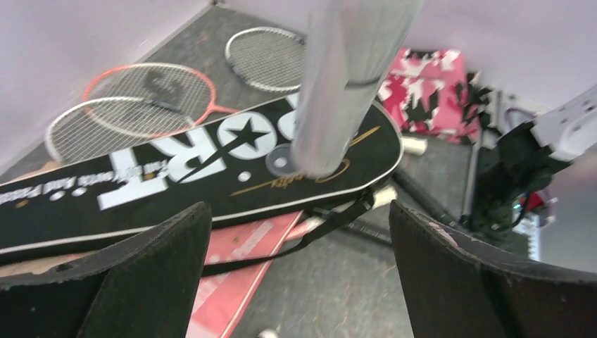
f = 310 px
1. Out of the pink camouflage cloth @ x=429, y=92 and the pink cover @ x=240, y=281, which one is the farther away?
Probably the pink camouflage cloth.
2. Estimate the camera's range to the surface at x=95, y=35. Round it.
About 56 cm from the camera.
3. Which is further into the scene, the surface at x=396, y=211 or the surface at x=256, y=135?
I'd go with the surface at x=256, y=135.
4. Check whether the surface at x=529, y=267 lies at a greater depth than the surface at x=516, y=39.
nope
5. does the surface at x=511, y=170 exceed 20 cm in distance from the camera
yep
